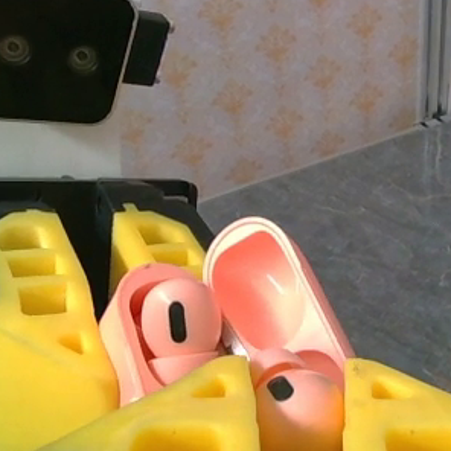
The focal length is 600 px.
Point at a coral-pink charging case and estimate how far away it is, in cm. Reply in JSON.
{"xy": [275, 305], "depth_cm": 11.9}
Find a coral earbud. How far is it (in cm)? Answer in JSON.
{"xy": [297, 401], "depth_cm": 8.7}
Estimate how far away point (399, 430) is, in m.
0.070
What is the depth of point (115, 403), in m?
0.113
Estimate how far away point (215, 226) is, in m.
0.735
